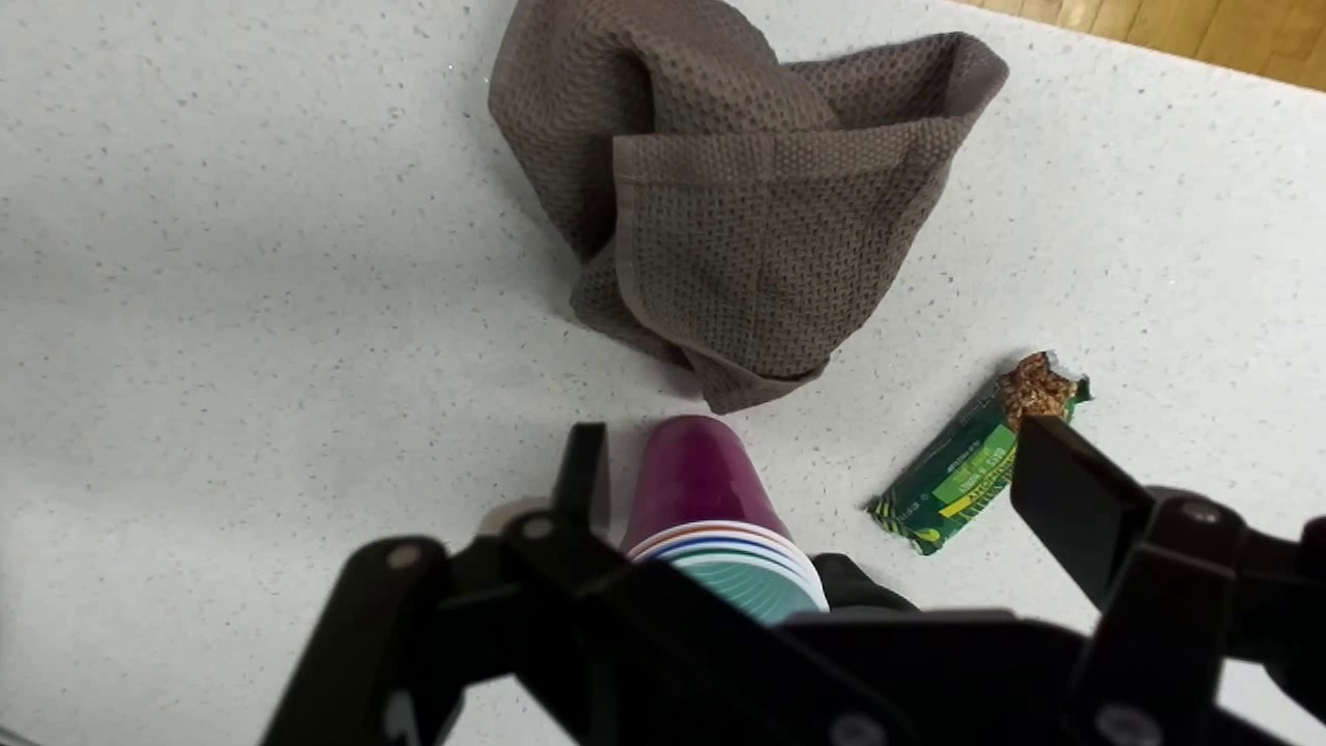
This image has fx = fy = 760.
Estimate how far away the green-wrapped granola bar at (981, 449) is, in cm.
40.1
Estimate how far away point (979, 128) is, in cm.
35.2
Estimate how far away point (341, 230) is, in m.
0.362
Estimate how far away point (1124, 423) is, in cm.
42.2
